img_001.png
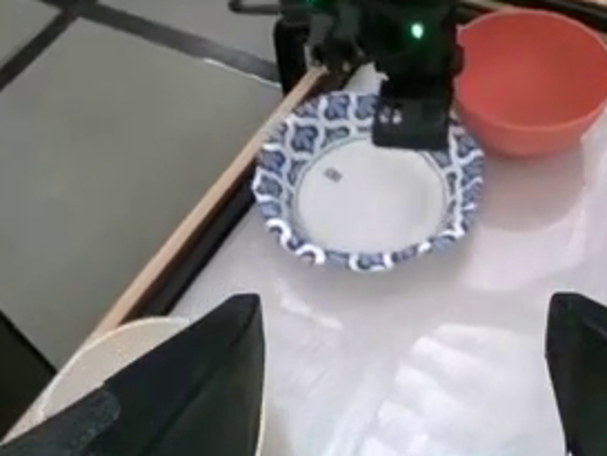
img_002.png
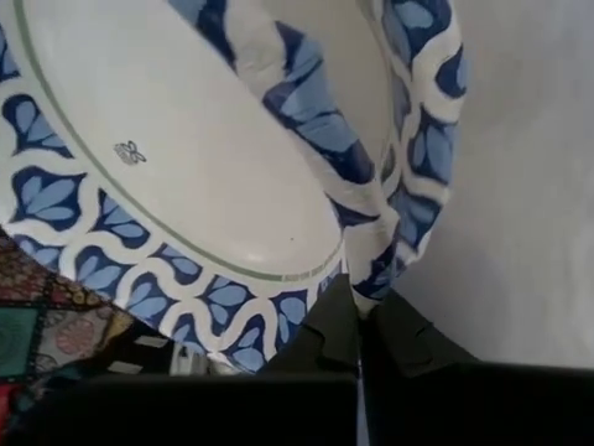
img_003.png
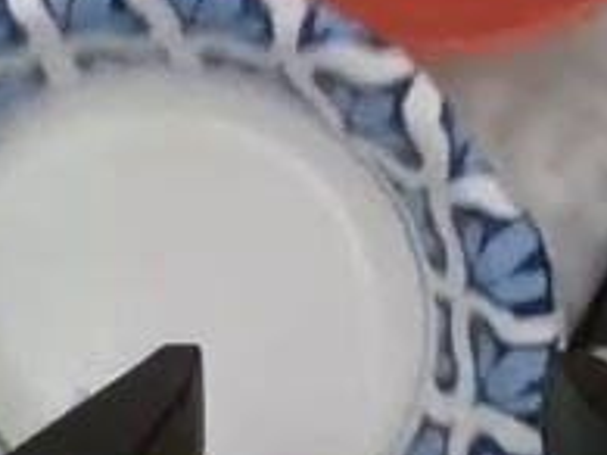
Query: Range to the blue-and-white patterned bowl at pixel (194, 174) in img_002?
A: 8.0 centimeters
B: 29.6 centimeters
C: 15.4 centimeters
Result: C
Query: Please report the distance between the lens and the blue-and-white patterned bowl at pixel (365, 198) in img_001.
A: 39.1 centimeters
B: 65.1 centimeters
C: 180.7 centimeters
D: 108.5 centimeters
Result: B
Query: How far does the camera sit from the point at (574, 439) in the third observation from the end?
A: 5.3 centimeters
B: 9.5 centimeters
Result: B
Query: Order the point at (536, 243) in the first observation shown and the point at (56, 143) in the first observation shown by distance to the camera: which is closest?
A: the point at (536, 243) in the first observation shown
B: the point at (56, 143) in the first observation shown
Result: A
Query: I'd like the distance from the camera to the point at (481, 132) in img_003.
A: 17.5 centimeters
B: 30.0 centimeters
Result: B
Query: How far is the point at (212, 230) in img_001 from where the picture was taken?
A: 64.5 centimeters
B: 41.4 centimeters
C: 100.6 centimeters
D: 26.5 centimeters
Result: A
